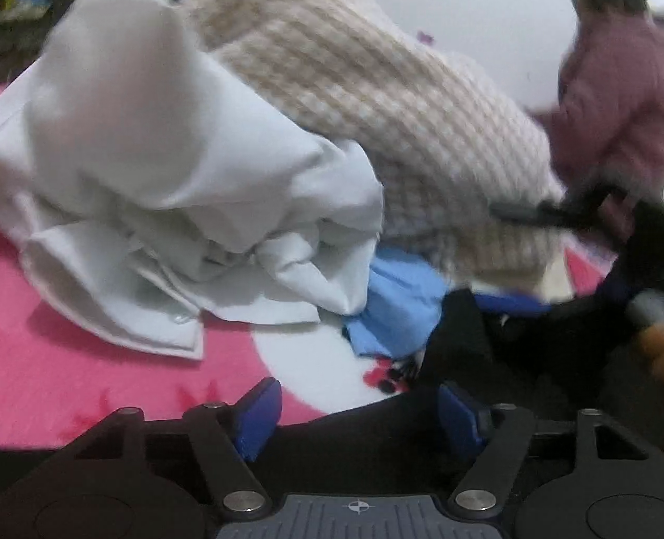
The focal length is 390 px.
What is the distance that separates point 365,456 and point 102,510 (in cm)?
9.4

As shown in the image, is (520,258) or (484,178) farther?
(520,258)

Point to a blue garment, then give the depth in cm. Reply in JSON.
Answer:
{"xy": [401, 307], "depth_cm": 21.2}

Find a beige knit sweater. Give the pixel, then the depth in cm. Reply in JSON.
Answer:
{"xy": [385, 109], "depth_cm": 20.0}

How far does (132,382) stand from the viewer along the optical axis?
14.5 centimetres

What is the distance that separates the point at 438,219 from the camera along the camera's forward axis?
0.249 meters

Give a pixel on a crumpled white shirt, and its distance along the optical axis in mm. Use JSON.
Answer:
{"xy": [165, 187], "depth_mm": 141}

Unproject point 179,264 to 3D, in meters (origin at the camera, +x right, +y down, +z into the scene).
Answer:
(-0.067, -0.003, 0.163)

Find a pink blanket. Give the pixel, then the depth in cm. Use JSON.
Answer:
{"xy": [45, 360], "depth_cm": 13.3}

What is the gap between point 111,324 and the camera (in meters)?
0.140

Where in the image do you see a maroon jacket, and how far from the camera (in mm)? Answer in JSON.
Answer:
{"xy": [621, 103], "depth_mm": 536}

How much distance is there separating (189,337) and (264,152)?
0.084m

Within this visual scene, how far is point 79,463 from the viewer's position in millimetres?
63

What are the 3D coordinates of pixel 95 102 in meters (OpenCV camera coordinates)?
(-0.084, -0.060, 0.112)

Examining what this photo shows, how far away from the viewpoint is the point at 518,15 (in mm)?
1291

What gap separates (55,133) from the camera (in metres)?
0.123

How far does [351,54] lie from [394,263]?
0.125 m

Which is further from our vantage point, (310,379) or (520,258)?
(520,258)

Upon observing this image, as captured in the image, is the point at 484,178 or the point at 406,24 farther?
the point at 406,24

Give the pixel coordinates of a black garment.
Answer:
[516, 360]

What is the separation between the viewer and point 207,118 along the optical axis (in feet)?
0.425

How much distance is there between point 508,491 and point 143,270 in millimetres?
151

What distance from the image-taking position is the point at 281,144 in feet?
0.490
